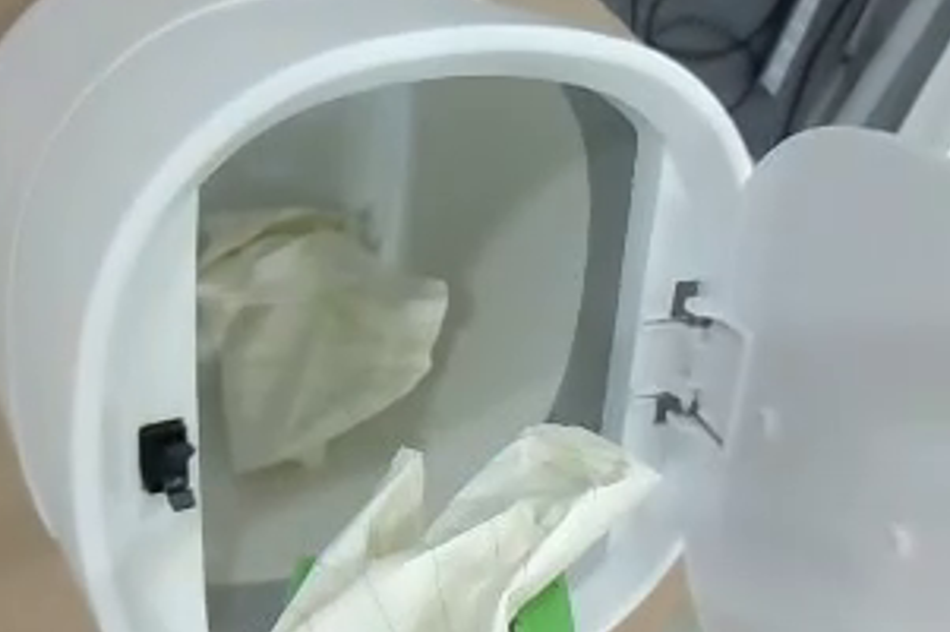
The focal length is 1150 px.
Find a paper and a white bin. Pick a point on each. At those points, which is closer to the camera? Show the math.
Paper: pixel (317, 333), depth ≈ 29.5 cm
White bin: pixel (866, 364), depth ≈ 17.2 cm
Comparison: 17.2 < 29.5
Answer: white bin
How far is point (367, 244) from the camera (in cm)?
30.0
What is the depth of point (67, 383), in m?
0.151
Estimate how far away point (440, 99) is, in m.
0.266
